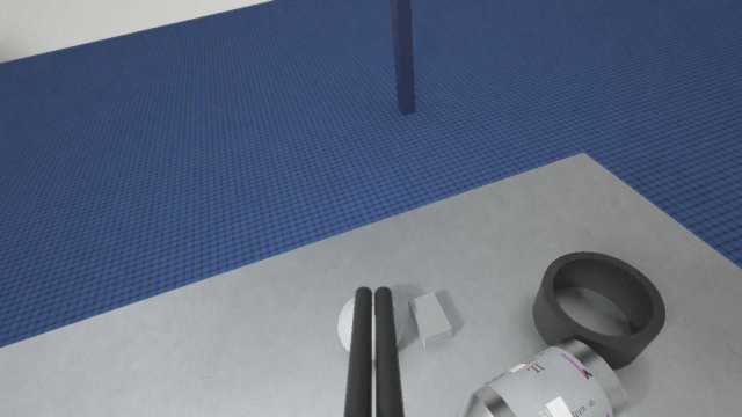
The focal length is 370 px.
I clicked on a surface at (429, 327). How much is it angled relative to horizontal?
approximately 0°
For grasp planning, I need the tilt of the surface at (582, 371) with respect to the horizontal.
approximately 1°
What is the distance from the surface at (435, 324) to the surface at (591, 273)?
approximately 6.3 in
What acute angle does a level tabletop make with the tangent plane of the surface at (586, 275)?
approximately 90°
